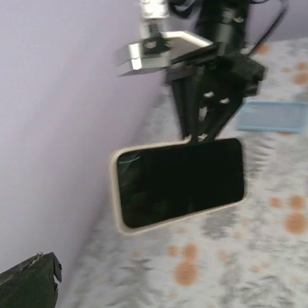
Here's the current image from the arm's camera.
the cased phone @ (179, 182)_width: 7.0 centimeters
